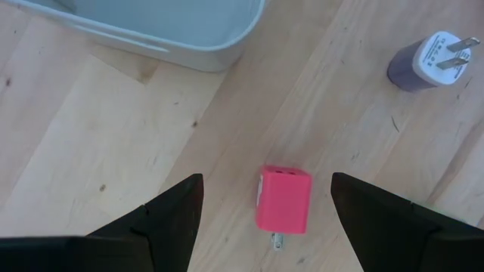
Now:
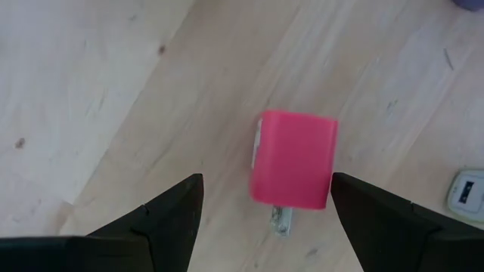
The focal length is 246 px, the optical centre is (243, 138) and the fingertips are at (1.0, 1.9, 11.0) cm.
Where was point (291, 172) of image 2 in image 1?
[282, 210]
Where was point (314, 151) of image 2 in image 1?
[297, 196]
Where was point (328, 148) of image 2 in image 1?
[306, 194]
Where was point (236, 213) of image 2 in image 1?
[246, 236]
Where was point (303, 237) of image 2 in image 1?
[294, 251]
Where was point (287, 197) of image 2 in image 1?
[280, 225]
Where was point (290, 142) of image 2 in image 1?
[280, 191]
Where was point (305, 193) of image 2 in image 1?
[291, 223]
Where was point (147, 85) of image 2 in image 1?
[185, 147]
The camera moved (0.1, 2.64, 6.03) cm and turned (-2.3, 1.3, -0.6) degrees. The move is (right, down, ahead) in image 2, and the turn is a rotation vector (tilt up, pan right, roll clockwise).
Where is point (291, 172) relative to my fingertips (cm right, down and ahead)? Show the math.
In image 1: (282, 210)
Lens distortion: small
Without the rotation = (282, 210) rotated by (2.3, -1.3, 0.6) degrees = (275, 200)
Parallax in y = 200 - 172 = 28 px
Pixels from centre = 200 - 138 = 62 px
Depth = (focal length * move down - pixels from centre * move ahead) / parallax = (246 * 2.64 - 62 * 6.03) / 28 = (649.44 - 373.86) / 28 = 275.58 / 28 = 9.8 cm
Right of the camera = (x - centre x) * depth / focal length = (291 - 243) * 9.8 / 246 = 1.9 cm
Down from the camera = (y - centre y) * depth / focal length = (172 - 138) * 9.8 / 246 = 1.4 cm
From the fingertips = (right, down, depth) - fingertips = (1.9, 1.4, 9.8) - (1.0, 1.9, 11.0) = (0.9, -0.5, -1.2) cm
Is that point where the fingertips would close? yes
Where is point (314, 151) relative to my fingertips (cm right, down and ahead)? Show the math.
In image 1: (297, 196)
Lens distortion: small
Without the rotation = (297, 196) rotated by (2.3, -1.3, 0.6) degrees = (290, 186)
Parallax in y = 186 - 151 = 35 px
Pixels from centre = 186 - 138 = 48 px
Depth = (focal length * move down - pixels from centre * move ahead) / parallax = (246 * 2.64 - 48 * 6.03) / 35 = (649.44 - 289.44) / 35 = 360 / 35 = 10.3 cm
Right of the camera = (x - centre x) * depth / focal length = (314 - 243) * 10.3 / 246 = 3.0 cm
Down from the camera = (y - centre y) * depth / focal length = (151 - 138) * 10.3 / 246 = 0.5 cm
From the fingertips = (right, down, depth) - fingertips = (3.0, 0.5, 10.3) - (1.0, 1.9, 11.0) = (2.0, -1.4, -0.7) cm
Is that point where the fingertips would close? maybe
